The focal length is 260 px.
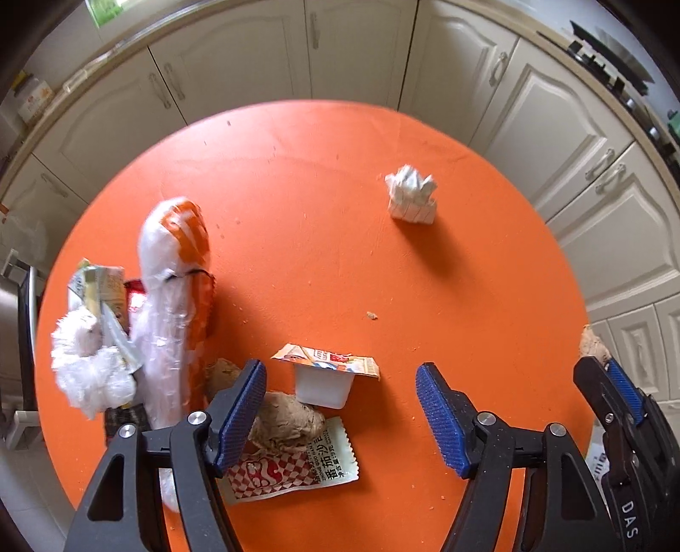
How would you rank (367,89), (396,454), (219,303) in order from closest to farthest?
(396,454) < (219,303) < (367,89)

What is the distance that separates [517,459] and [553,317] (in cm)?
16.6

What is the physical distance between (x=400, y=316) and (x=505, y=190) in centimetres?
16.5

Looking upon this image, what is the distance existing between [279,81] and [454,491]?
1.03 meters

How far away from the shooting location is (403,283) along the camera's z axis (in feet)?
0.58

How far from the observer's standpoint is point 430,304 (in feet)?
0.57

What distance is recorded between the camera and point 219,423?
0.07m

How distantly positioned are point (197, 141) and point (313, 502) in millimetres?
354

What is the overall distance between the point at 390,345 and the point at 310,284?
67mm

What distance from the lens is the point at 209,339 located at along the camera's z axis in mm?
170

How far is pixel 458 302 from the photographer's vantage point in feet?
0.57

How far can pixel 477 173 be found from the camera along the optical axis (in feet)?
0.66

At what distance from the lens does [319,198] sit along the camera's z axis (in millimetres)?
195

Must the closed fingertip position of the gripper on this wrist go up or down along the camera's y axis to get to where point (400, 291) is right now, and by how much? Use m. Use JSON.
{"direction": "up", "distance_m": 0.038}

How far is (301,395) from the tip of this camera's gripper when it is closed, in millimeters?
29

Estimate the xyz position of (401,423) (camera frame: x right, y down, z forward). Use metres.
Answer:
(0.040, 0.083, 0.154)

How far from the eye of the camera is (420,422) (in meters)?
0.15

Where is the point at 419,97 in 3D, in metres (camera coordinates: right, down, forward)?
(0.346, -0.879, 0.875)

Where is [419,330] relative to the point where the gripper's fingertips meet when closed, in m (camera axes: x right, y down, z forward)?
(0.053, -0.012, 0.039)

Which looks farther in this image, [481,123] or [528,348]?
[481,123]

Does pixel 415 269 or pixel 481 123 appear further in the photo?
pixel 481 123

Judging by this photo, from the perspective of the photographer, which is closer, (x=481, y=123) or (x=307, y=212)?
(x=307, y=212)

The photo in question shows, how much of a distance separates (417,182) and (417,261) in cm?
5.6

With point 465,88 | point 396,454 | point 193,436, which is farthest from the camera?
point 465,88

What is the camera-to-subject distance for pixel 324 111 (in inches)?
8.82

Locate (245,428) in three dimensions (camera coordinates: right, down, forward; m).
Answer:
(-0.036, 0.050, 0.087)

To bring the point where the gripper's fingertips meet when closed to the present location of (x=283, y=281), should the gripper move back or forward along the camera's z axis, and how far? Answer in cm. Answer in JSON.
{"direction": "forward", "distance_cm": 4.9}
